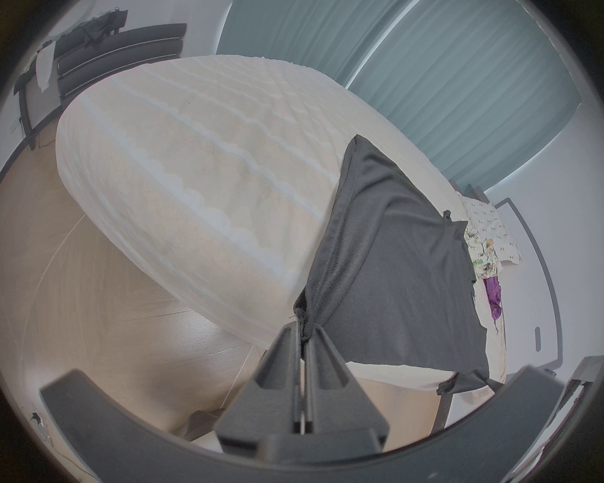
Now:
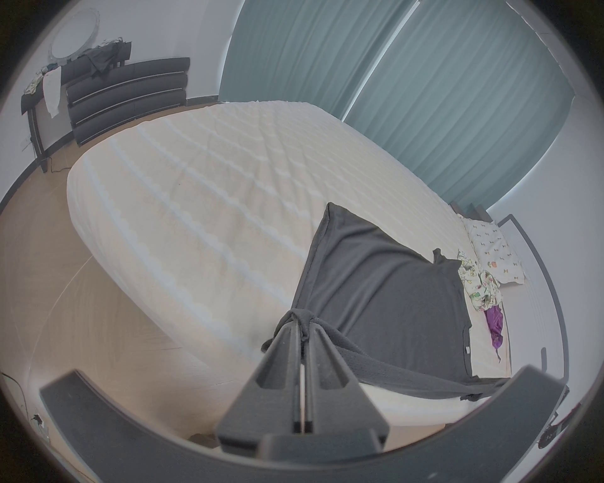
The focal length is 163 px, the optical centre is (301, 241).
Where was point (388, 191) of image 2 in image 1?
[397, 151]
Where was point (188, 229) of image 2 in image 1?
[200, 136]
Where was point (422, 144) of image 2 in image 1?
[426, 119]
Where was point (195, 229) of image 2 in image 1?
[209, 136]
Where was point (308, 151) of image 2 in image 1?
[320, 101]
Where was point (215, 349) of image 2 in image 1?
[232, 270]
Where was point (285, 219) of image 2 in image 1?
[308, 145]
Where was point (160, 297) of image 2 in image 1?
[157, 204]
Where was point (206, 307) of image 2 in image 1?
[222, 212]
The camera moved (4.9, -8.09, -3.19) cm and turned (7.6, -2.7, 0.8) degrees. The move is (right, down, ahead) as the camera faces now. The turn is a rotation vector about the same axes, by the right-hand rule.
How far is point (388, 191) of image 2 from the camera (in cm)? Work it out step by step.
Same point in image 1: (397, 151)
Lens distortion: too large to triangulate
Estimated depth: about 57.1 cm
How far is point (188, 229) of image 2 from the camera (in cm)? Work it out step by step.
Same point in image 1: (200, 136)
Lens distortion: too large to triangulate
Estimated depth: about 19.9 cm
